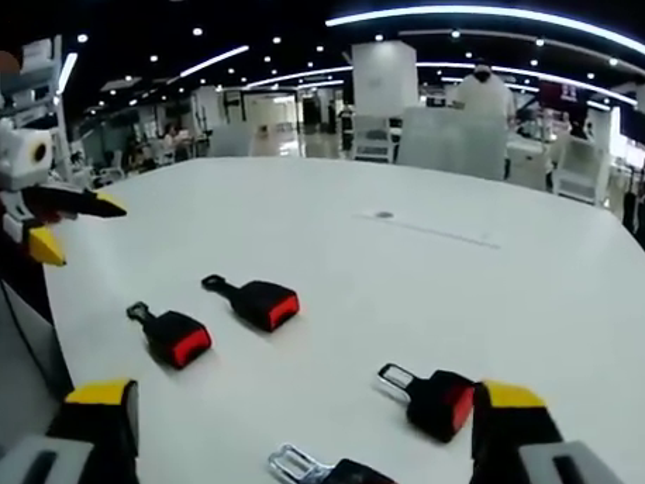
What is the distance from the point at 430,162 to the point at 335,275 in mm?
906

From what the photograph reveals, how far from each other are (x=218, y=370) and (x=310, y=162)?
114.6 centimetres

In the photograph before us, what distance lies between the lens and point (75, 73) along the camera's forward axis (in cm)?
315.5

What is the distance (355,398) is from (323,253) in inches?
10.82

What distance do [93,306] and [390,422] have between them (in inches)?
16.55

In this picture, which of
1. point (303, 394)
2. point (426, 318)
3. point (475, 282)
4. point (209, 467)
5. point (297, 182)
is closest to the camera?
point (209, 467)

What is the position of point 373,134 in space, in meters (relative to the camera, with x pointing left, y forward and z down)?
(-0.557, 2.970, -1.134)

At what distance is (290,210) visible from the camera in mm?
685

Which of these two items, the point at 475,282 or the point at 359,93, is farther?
the point at 359,93

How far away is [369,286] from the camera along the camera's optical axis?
38.5 cm

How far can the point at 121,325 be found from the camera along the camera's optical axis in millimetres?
302

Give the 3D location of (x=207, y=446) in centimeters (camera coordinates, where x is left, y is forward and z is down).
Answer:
(8.4, 17.5, 15.7)

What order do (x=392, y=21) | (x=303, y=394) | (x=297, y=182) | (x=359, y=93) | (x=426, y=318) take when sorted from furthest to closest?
(x=359, y=93) → (x=392, y=21) → (x=297, y=182) → (x=426, y=318) → (x=303, y=394)

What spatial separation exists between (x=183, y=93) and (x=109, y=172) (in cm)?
296.7

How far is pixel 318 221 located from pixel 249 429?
18.10 inches

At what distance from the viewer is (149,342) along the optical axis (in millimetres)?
268

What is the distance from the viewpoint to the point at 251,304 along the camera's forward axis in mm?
308

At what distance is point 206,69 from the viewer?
5.48 m

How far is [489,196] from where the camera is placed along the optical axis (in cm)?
79.0

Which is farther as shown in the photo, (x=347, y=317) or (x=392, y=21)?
(x=392, y=21)

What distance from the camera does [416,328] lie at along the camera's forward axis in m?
0.30

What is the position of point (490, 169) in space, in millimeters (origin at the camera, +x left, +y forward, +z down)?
(-647, 984, -279)

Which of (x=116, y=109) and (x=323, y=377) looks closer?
(x=323, y=377)
